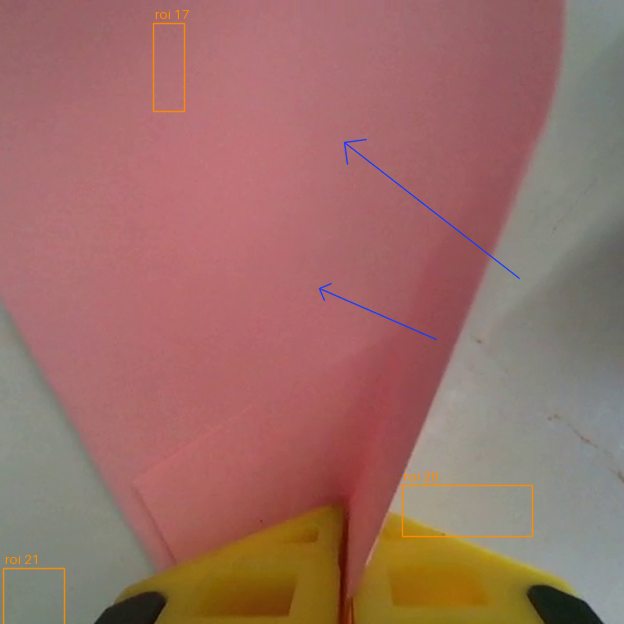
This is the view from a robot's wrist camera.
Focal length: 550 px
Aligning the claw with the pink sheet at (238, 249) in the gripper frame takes 0.018 m left and 0.045 m up.
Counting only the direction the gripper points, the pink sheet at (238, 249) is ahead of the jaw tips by 0.018 m.
